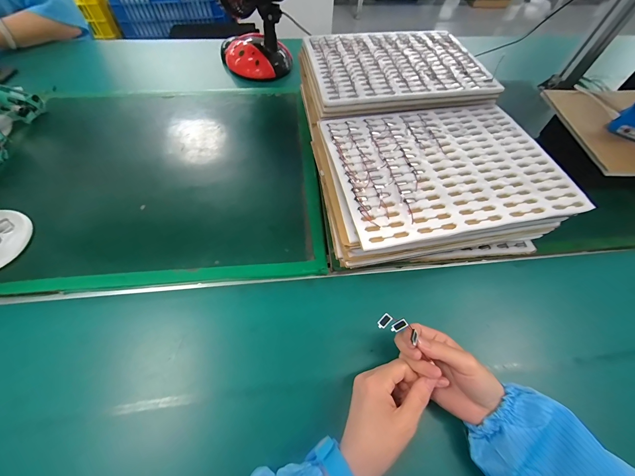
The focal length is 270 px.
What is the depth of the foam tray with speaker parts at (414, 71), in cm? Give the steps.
Endpoints: (320, 98), (499, 82)
True size ≈ 33.7 cm
Apparent size = √((499 − 320)² + (98 − 82)²) = 180 px
Depth = focal length × true size ÷ apparent size = 270 × 33.7 ÷ 180 = 50.5 cm
